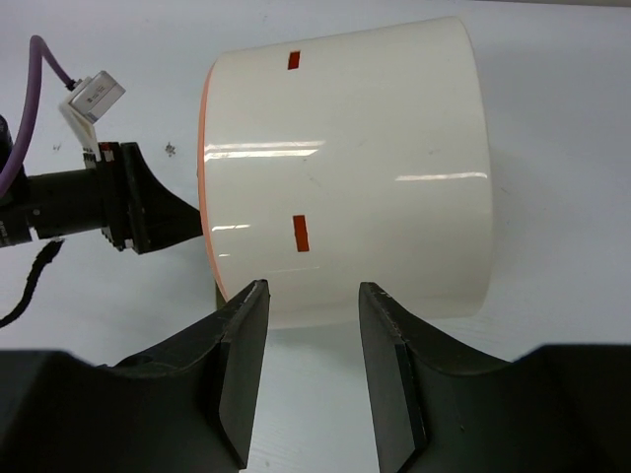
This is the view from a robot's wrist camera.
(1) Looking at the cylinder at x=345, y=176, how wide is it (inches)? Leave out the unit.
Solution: 6.5
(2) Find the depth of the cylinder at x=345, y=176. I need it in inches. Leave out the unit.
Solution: 8.7
